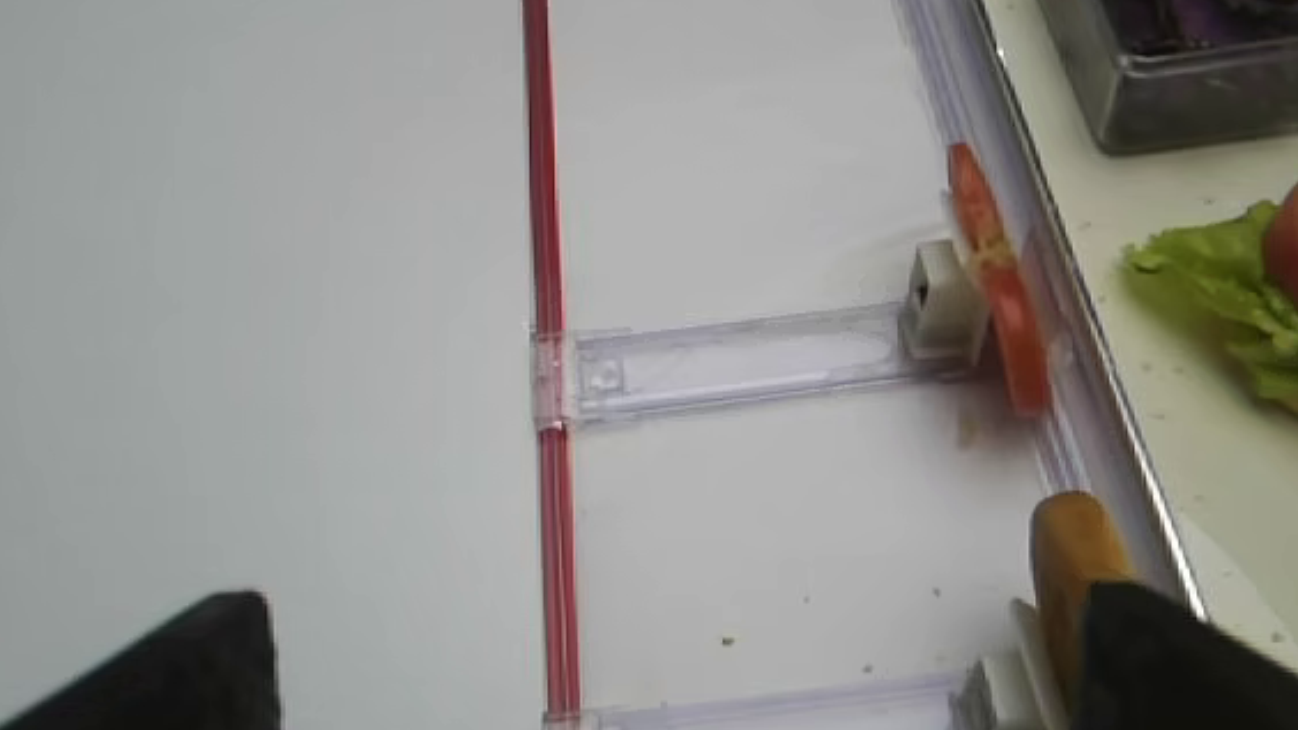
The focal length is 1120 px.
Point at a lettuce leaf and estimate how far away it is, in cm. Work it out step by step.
Pixel: (1202, 275)
Opposite edges: (1195, 226), (1263, 397)
Size in pixels = √((1263 − 1195)² + (397 − 226)²) = 184 px
Physical size ≈ 6.5 cm
Depth = focal length × physical size ÷ size in pixels = 1120 × 6.5 ÷ 184 = 39.6 cm
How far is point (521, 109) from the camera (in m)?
0.48
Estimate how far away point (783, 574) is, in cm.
35.9
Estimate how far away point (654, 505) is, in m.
0.38
